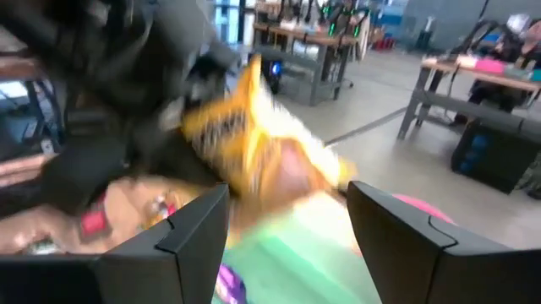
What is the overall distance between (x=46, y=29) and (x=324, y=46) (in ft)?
11.629

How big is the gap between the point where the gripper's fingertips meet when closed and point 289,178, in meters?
0.051

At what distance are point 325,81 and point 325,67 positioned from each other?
0.193 metres

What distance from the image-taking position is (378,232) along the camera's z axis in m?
0.083

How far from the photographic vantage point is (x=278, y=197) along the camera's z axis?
0.548 ft

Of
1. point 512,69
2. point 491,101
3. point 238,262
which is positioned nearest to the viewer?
point 238,262

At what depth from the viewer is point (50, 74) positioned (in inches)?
6.77

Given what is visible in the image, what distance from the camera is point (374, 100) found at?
4.027 meters

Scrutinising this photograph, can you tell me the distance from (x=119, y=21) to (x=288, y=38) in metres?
3.940

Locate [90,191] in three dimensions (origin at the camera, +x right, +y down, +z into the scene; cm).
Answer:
(-9.1, 2.1, 14.0)

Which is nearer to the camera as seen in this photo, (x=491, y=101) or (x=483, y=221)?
(x=483, y=221)

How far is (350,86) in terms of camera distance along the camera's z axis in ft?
14.836

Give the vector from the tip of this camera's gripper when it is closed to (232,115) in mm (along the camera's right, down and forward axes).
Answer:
(-33, -40, 60)

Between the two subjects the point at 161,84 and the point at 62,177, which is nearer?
the point at 62,177

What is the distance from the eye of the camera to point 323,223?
53.2 cm

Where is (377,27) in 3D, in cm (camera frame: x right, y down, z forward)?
(212.9, -240.1, 536.9)

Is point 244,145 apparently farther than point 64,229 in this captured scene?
No

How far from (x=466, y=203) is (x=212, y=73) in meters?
2.523

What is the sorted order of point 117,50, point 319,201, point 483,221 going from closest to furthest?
point 117,50 < point 319,201 < point 483,221

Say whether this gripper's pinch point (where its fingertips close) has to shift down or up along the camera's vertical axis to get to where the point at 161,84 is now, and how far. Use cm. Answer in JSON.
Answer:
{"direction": "up", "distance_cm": 6.0}

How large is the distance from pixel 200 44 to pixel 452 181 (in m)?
2.781

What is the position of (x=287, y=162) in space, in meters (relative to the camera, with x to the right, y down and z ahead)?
(0.011, 0.007, 0.160)

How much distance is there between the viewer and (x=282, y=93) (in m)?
3.838

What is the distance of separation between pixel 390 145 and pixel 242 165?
296.6 cm

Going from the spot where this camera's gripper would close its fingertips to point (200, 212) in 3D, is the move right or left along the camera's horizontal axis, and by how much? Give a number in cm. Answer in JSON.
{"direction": "left", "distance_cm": 3.0}

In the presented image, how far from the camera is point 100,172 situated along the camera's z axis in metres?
0.144

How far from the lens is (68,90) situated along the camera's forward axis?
0.176 m
